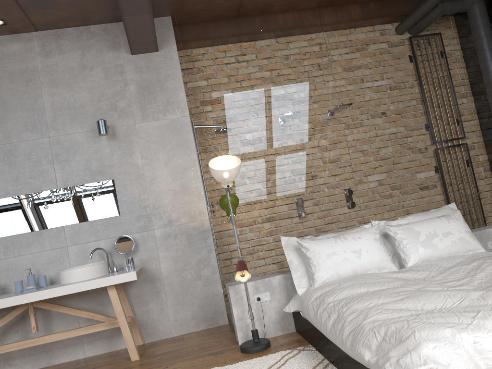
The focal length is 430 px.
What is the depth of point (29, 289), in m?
3.887
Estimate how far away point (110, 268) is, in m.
4.114
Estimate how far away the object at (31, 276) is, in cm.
403.9
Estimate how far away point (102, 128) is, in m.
4.286
